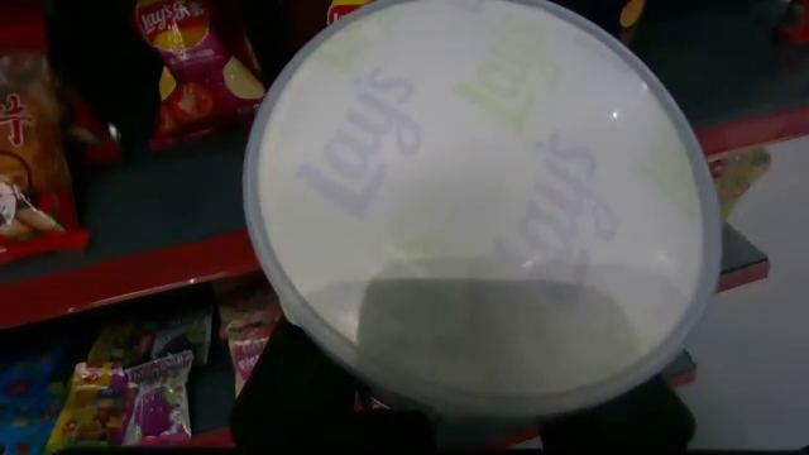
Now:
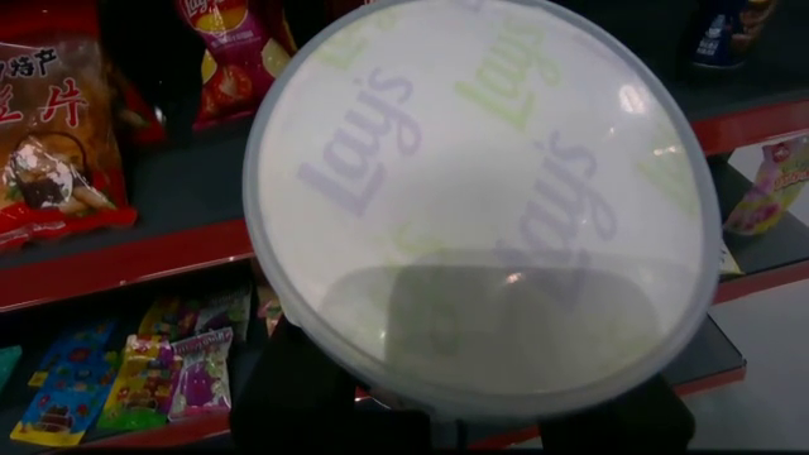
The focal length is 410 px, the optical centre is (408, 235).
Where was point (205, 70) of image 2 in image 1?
[163, 86]
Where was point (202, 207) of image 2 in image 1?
[160, 229]
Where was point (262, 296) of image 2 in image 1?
[224, 316]
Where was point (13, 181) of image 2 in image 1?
out of view
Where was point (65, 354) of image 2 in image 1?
[1, 387]
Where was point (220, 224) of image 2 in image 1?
[179, 245]
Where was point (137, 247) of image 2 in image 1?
[88, 271]
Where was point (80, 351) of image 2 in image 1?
[20, 384]
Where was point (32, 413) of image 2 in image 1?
out of view
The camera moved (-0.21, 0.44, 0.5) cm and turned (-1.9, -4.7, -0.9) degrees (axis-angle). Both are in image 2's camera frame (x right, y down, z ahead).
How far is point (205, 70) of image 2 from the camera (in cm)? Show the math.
Same point in image 1: (163, 86)
Lens distortion: small
With the camera's turn undone = (163, 86) rotated by (1.9, 4.7, 0.9) degrees = (206, 74)
Shift in y = 74 - 70 = 4 px, too small to triangulate
Estimated depth: about 48.2 cm
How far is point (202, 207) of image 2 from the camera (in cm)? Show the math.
Same point in image 1: (160, 229)
Lens distortion: small
With the camera's turn undone = (160, 229) rotated by (1.9, 4.7, 0.9) degrees = (204, 212)
Shift in y = 212 - 207 = 5 px, too small to triangulate
Estimated depth: about 39.7 cm
